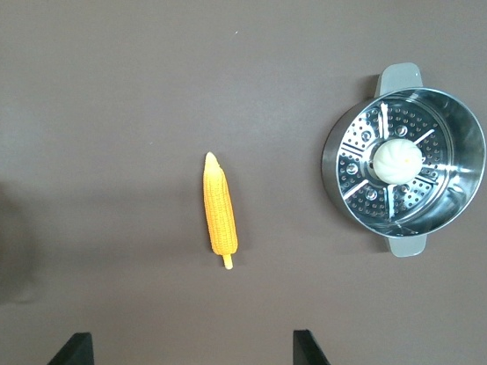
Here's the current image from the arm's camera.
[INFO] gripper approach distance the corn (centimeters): 42.0
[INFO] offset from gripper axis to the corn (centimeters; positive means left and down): (-1.9, -1.3)
